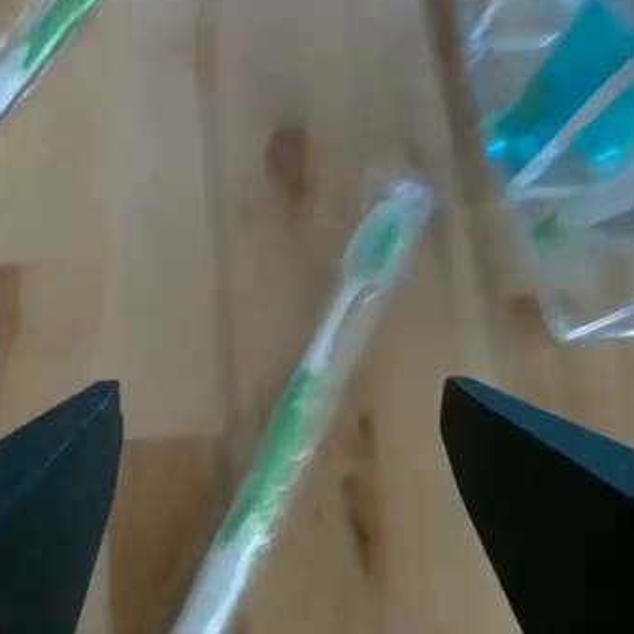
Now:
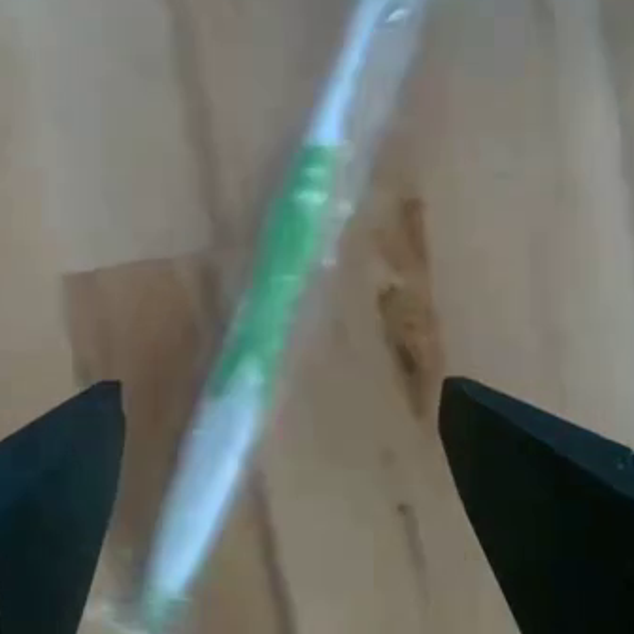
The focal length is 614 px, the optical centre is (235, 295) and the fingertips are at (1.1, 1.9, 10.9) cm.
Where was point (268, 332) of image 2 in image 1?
[268, 494]
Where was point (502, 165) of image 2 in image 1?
[427, 400]
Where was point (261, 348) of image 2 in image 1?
[262, 506]
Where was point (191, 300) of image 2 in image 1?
[208, 473]
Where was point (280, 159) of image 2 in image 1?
[282, 379]
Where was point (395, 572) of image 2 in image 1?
out of view
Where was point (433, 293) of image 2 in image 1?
[380, 482]
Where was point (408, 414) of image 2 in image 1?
[360, 575]
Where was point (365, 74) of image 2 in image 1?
[344, 331]
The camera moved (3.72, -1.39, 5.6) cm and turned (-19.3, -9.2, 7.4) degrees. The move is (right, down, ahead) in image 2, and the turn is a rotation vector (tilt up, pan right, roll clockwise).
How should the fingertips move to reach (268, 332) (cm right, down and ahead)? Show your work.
In image 1: (268, 494)
Lens distortion: small
With the camera's turn undone = (268, 494) rotated by (19.3, 9.2, -7.4) degrees = (377, 271)
Parallax in x = 377 - 268 = 109 px
Pixels from centre = 377 - 235 = 142 px
Depth = (focal length × move right - pixels from centre × move ahead) / parallax = (614 × 3.72 - 142 × 5.6) / 109 = (2284.08 - 795.2) / 109 = 1488.88 / 109 = 13.7 cm
Right of the camera = (x - centre x) × depth / focal length = (268 - 235) × 13.7 / 614 = 0.7 cm
Down from the camera = (y - centre y) × depth / focal length = (332 - 295) × 13.7 / 614 = 0.8 cm
Offset = (right, down, depth) - fingertips = (0.7, 0.8, 13.7) - (1.1, 1.9, 10.9) = (-0.4, -1.1, 2.8) cm
Is that point where the fingertips would close? no
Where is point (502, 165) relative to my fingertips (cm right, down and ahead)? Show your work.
In image 1: (427, 400)
Lens distortion: small
With the camera's turn undone = (427, 400) rotated by (19.3, 9.2, -7.4) degrees = (543, 157)
Parallax in x = 543 - 502 = 41 px
Pixels from centre = 543 - 235 = 308 px
Depth = (focal length × move right - pixels from centre × move ahead) / parallax = (614 × 3.72 - 308 × 5.6) / 41 = (2284.08 - 1724.8) / 41 = 559.28 / 41 = 13.6 cm
Right of the camera = (x - centre x) × depth / focal length = (502 - 235) × 13.6 / 614 = 5.9 cm
Down from the camera = (y - centre y) × depth / focal length = (165 - 295) × 13.6 / 614 = -2.9 cm
Offset = (right, down, depth) - fingertips = (5.9, -2.9, 13.6) - (1.1, 1.9, 10.9) = (4.8, -4.8, 2.7) cm
Is that point where the fingertips would close? no
